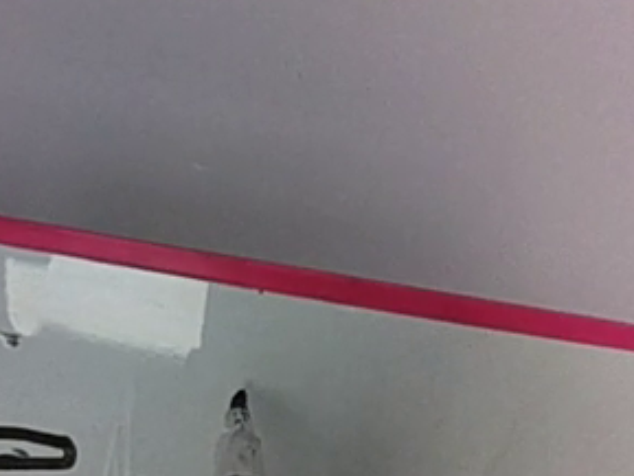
The depth at the point at (613, 468) is 15.7 centimeters.
The distance of the point at (523, 71) from the point at (569, 257) is about 13.5 centimeters.
From the camera's viewpoint, the closer of the point at (569, 257) and the point at (170, 468) is the point at (170, 468).
Of the point at (523, 71) and the point at (251, 345), the more remote from the camera is the point at (523, 71).
The point at (154, 391) appears at a camera distance of 15.0 centimeters.
